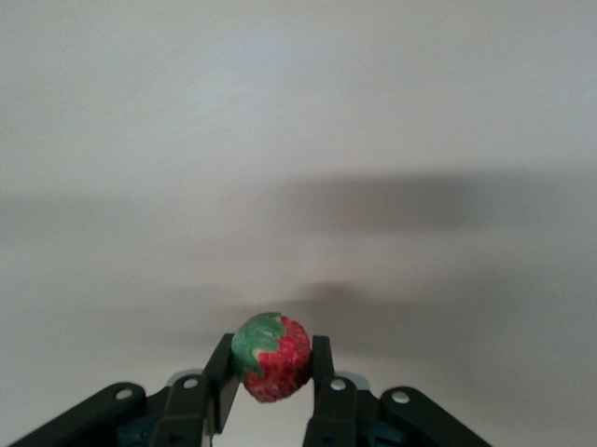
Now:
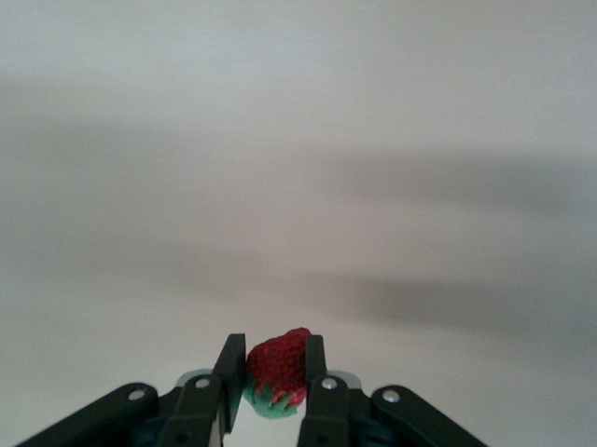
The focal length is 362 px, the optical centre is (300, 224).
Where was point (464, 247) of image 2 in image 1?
out of view
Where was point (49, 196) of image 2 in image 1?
[246, 242]
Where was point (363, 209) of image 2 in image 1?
out of view
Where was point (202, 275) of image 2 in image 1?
[481, 320]
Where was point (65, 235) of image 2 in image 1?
[266, 295]
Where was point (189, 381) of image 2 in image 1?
on the gripper
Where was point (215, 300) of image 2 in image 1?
[498, 353]
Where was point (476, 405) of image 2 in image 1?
out of view
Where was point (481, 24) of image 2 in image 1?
out of view
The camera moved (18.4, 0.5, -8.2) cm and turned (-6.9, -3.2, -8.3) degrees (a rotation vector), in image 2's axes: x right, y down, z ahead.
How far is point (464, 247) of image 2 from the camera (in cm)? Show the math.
Same point in image 1: out of view, so can't triangulate
Depth ≈ 24.1 cm
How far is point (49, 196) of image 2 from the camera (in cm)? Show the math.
Same point in image 1: (246, 242)
Lens distortion: small
Corrected for the turn = (246, 242) rotated by (6.9, 3.2, 8.3) degrees = (267, 192)
Shift in x = 267 - 49 = 218 px
Pixels from centre = 267 - 300 = -33 px
Depth = (focal length × move right - pixels from centre × move ahead) / shift = (362 × 18.4 - (-33) × (-8.2)) / 218 = (6660.8 - 270.6) / 218 = 6390.2 / 218 = 29.3 cm
